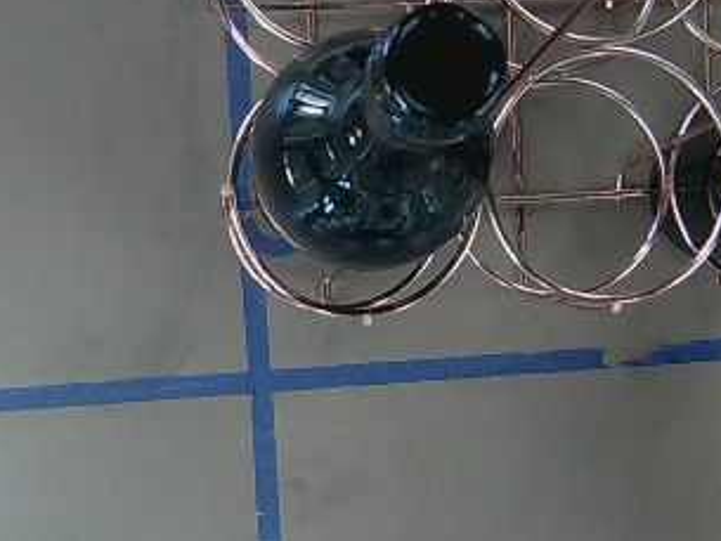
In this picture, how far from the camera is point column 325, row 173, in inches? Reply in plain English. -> It's 12.3 inches away.
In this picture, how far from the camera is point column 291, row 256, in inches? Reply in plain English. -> It's 18.7 inches away.
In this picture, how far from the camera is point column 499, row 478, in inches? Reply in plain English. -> It's 19.2 inches away.
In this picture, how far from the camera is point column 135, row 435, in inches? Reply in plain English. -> It's 18.5 inches away.
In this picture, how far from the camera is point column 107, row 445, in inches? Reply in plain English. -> It's 18.4 inches away.
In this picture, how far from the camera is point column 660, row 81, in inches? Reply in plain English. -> It's 19.5 inches away.
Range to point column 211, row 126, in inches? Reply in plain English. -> 18.7 inches.
